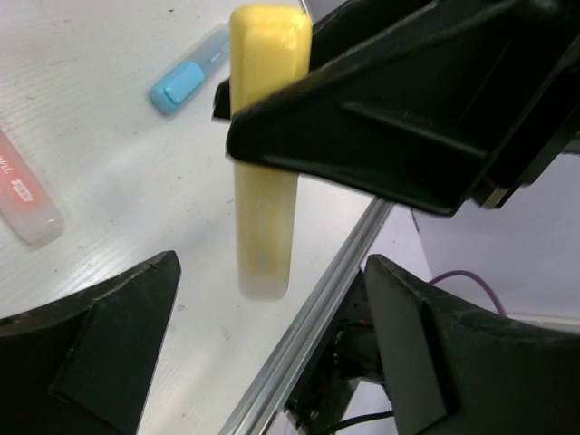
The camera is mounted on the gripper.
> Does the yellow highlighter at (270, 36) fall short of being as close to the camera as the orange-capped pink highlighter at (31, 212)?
no
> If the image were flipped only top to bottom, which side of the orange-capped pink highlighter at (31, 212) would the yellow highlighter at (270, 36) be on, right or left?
right
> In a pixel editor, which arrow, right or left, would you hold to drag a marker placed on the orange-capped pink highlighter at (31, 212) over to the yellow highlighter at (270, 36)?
right
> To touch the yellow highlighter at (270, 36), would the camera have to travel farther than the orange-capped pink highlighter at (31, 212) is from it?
no
